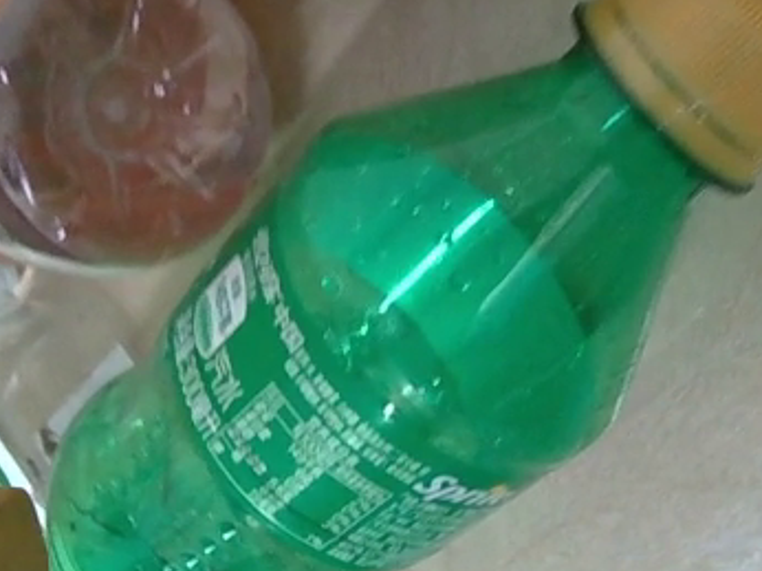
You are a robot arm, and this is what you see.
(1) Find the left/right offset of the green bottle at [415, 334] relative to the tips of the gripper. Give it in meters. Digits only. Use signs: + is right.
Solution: -0.007
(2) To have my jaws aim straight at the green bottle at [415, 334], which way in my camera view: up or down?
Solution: up
